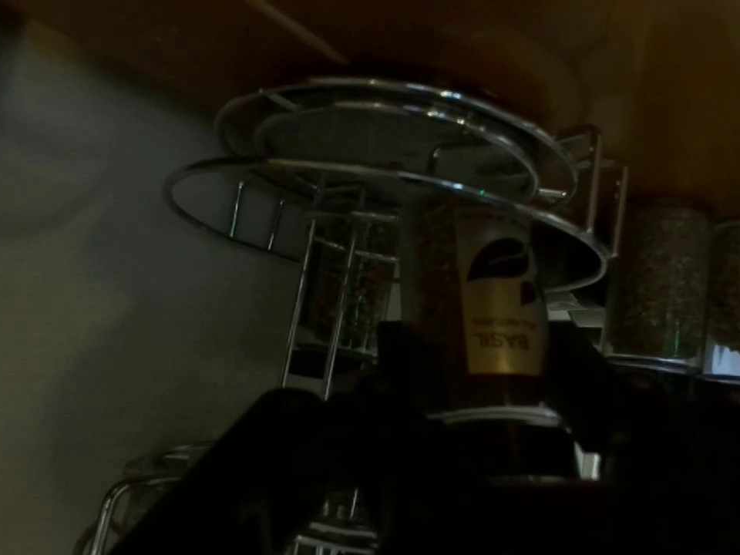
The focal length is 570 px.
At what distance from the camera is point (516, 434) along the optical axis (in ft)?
0.444

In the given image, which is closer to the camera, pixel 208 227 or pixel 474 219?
pixel 474 219

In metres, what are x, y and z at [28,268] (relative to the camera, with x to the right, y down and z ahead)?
(-0.140, -0.004, 0.232)

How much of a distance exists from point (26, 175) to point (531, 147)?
0.644 ft

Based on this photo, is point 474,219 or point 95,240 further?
point 95,240

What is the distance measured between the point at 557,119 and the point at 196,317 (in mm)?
193

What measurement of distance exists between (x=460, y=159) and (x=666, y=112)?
6.8 centimetres

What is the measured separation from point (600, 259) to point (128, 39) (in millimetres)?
179

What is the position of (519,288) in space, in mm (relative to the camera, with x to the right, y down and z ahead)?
(40, 3, 152)

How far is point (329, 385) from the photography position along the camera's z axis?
26.7 centimetres

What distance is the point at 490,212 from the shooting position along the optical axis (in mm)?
159

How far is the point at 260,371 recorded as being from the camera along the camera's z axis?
1.038 ft

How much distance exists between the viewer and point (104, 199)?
0.251 m

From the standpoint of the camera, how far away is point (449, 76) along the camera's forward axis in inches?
7.13

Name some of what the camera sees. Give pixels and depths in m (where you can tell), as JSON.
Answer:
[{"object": "spice rack", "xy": [452, 186]}, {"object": "spice container", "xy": [502, 308], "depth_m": 0.148}]

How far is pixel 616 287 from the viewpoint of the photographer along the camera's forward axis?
0.851ft

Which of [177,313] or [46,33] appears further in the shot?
[177,313]

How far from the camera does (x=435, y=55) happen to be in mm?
170
